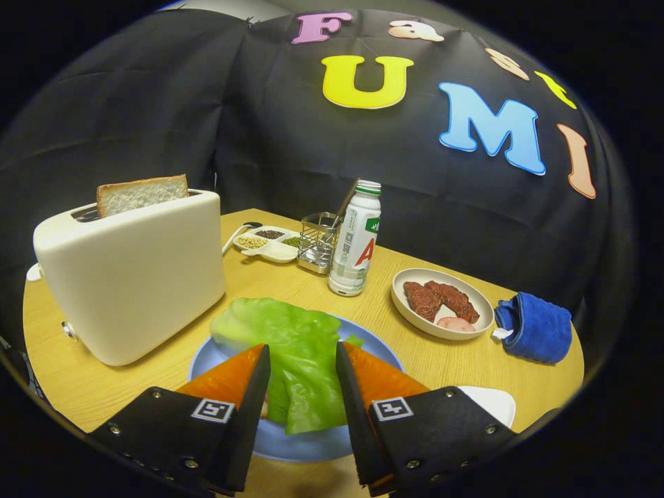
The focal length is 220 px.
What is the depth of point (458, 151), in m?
0.43
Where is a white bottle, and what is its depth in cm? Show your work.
Location: (355, 237)
Opposite edges: (337, 234), (375, 241)
Size in pixels = √((375 − 337)² + (241 − 234)²) = 39 px
Physical size ≈ 5.9 cm
Depth = focal length × physical size / size in pixels = 220 × 5.9 / 39 = 33.3 cm
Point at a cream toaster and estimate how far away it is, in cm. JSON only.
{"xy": [129, 282], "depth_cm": 15.1}
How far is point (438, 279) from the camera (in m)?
0.40
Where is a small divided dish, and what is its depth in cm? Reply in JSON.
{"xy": [267, 246], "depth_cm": 47.1}
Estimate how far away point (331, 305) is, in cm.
33.3
